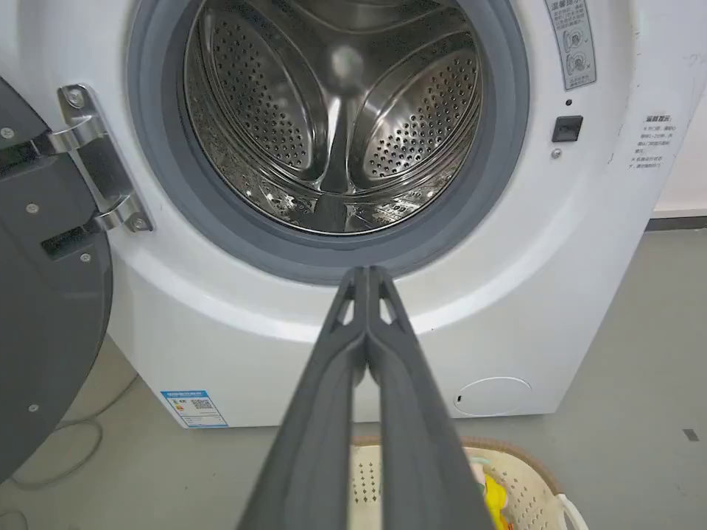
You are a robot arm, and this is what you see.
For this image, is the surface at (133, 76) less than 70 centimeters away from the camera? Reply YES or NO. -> YES.
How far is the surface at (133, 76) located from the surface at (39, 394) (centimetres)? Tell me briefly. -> Around 30 centimeters.
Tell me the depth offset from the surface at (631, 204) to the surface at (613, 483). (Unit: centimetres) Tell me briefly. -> About 18 centimeters.
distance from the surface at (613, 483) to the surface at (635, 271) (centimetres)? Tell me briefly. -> 52 centimeters
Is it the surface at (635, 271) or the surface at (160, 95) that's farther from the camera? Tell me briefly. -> The surface at (635, 271), I'd say.
